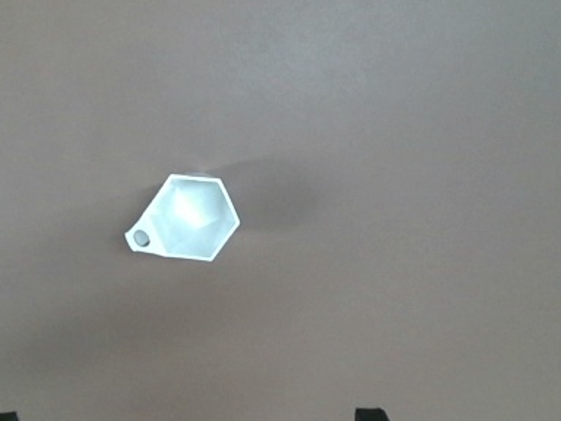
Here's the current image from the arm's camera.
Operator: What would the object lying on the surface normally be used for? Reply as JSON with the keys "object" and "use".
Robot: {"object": "small cup that looks like a measuring scoop", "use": "probably measuring or holding small amounts of something"}
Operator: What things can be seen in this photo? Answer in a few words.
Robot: A small white hexagonal scoop-like cup, a plain brownish-grey surface, and dark gripper tips at the bottom edge.
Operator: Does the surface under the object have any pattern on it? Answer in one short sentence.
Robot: No, it looks plain and mostly smooth, with only soft shadows and a faint sheen.
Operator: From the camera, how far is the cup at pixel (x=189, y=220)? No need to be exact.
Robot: About 0.60 m.
